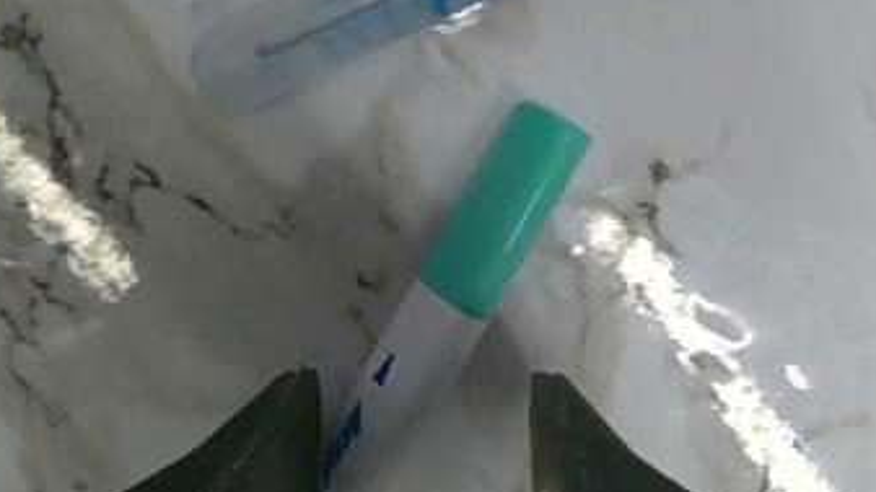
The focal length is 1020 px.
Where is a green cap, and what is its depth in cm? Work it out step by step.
Location: (532, 159)
Endpoints: (448, 304), (559, 114)
Size in the image = sqrt((559 - 448)^2 + (304 - 114)^2) = 220 px
Actual size: about 3.1 cm
Distance from the camera = focal length * actual size / size in the image = 1020 * 3.1 / 220 = 14.4 cm
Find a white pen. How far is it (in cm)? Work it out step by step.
Location: (488, 236)
Endpoints: (385, 333), (457, 374)
Size in the image = sqrt((457 - 385)^2 + (374 - 333)^2) = 83 px
Actual size: about 1.2 cm
Distance from the camera = focal length * actual size / size in the image = 1020 * 1.2 / 83 = 14.7 cm
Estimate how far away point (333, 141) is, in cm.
14.5
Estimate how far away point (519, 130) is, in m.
0.145
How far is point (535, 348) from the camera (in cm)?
15.6
